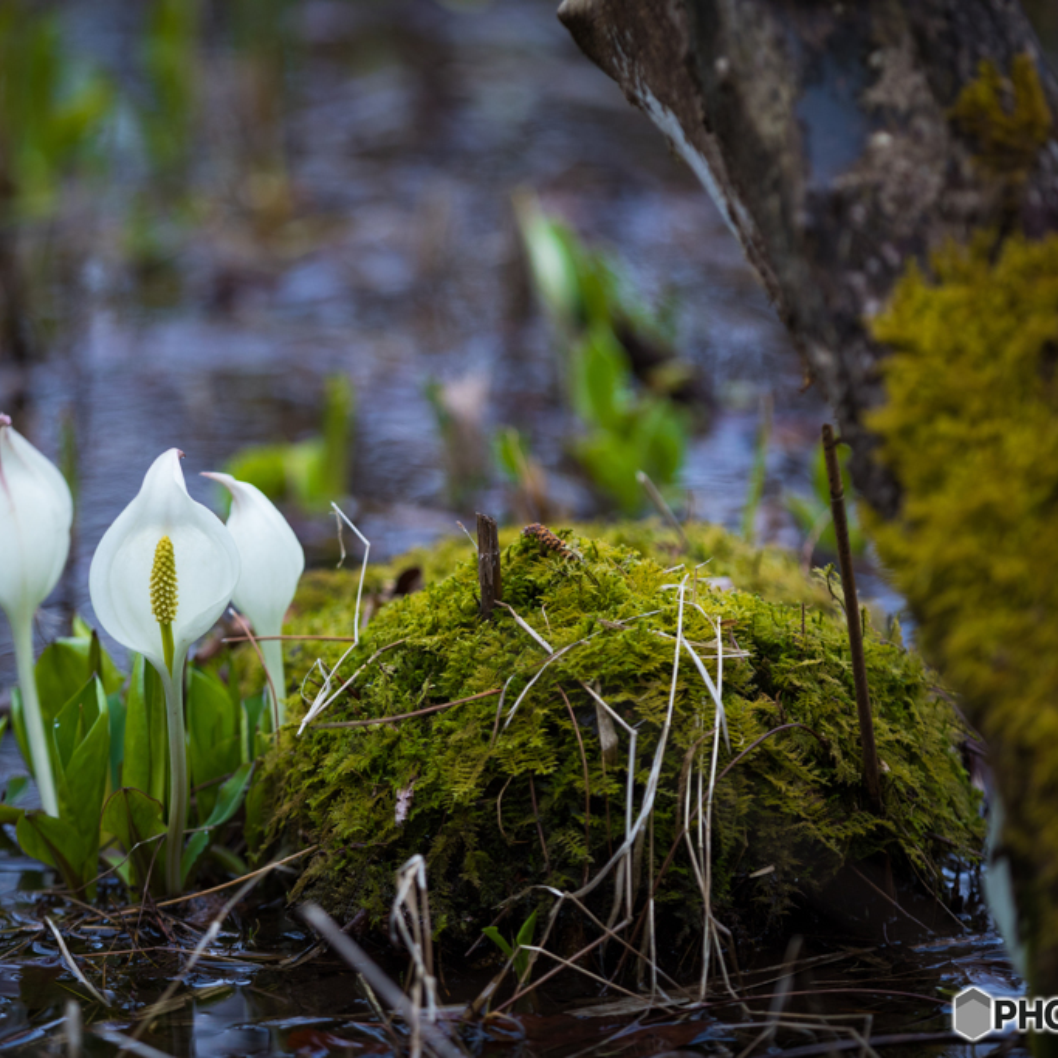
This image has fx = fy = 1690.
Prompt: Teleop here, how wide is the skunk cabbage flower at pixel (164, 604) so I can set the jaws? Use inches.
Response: 2.8 inches

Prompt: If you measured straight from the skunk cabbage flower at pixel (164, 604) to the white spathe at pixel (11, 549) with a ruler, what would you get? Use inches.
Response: 5.2 inches

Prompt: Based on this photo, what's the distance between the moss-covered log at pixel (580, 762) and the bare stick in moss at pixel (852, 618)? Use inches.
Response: 6.8 inches

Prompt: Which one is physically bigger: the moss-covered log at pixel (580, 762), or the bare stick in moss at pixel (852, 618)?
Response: the moss-covered log

